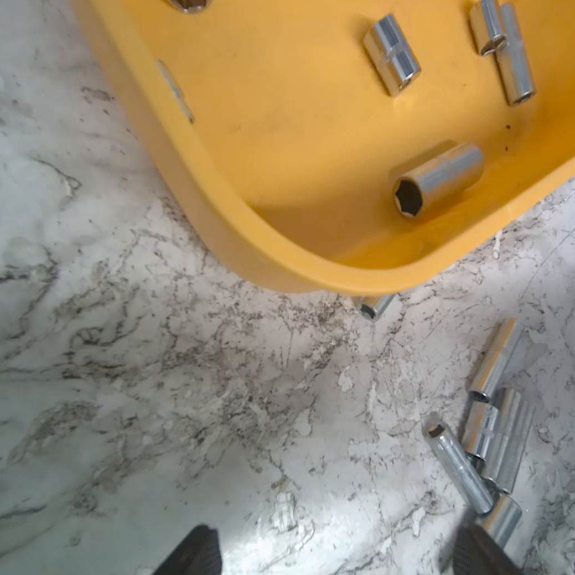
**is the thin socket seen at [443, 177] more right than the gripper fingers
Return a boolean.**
True

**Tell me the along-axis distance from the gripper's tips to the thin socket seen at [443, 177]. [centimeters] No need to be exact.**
11

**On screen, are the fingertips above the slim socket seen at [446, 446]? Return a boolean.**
False

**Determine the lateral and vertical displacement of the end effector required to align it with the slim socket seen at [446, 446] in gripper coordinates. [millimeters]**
right: 54, down: 32

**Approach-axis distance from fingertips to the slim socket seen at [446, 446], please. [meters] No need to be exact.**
0.07

